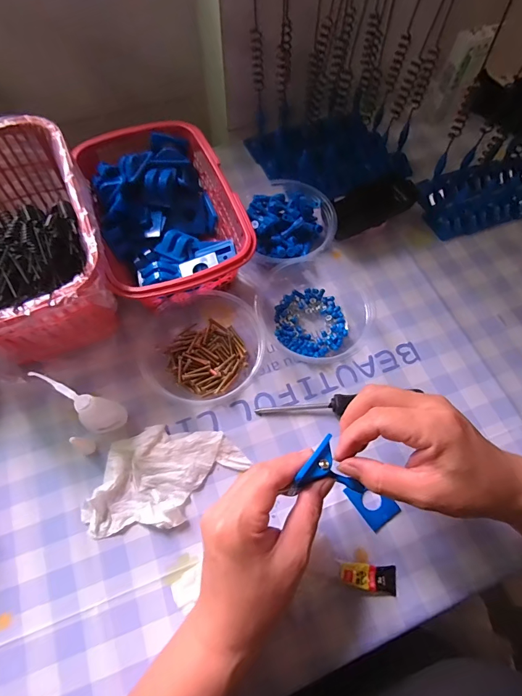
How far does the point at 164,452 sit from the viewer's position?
331 millimetres

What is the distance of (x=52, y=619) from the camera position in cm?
28.7

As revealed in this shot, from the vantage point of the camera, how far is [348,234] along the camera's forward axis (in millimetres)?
446

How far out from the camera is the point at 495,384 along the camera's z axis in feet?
1.217

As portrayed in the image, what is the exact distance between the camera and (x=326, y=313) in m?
0.395

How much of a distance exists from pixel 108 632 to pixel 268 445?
189mm

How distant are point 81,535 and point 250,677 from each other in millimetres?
171

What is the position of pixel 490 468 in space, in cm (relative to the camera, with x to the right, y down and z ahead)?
(14.5, 7.6, 23.2)

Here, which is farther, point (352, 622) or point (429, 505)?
point (352, 622)

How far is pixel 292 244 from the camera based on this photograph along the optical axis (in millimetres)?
421

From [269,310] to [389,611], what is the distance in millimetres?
288

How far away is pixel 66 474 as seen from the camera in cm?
32.6

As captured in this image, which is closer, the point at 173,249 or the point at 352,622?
the point at 352,622

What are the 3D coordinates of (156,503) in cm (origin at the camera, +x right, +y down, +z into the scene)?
(-9.0, 13.3, 31.5)

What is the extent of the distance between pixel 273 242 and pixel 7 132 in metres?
0.284

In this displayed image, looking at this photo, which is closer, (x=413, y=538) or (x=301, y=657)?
(x=301, y=657)

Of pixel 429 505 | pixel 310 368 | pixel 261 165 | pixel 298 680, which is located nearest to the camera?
pixel 429 505

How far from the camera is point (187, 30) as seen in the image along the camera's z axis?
490 millimetres

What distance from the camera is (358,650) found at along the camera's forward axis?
28.2 cm

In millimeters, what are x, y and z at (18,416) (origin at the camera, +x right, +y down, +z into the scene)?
(-230, 65, 348)

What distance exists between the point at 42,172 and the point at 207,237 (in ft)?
0.618

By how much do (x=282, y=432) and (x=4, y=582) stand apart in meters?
0.257

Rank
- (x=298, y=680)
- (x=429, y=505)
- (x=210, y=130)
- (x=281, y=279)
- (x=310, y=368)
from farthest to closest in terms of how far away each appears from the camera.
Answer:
(x=210, y=130) > (x=281, y=279) > (x=310, y=368) > (x=298, y=680) > (x=429, y=505)
